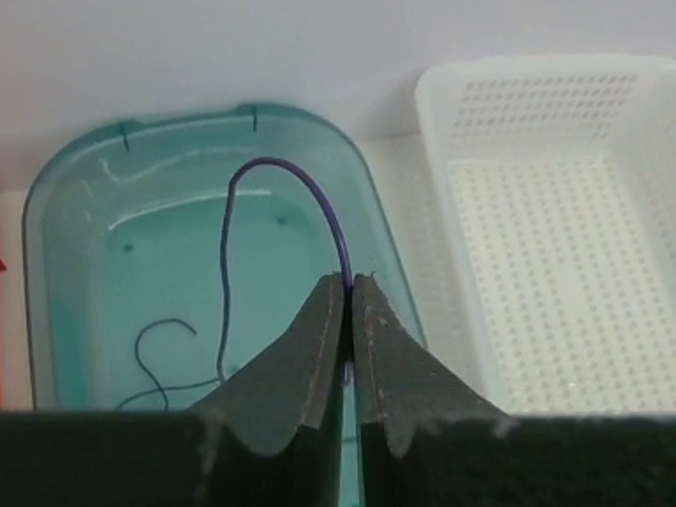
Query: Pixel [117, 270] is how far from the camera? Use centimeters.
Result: 55.6 centimeters
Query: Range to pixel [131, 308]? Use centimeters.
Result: 54.5 centimeters
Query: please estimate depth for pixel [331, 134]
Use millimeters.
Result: 539 millimeters
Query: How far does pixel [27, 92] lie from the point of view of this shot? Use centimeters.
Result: 47.5 centimeters
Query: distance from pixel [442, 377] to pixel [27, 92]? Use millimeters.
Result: 465 millimeters
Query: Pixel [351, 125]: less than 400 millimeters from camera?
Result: nope
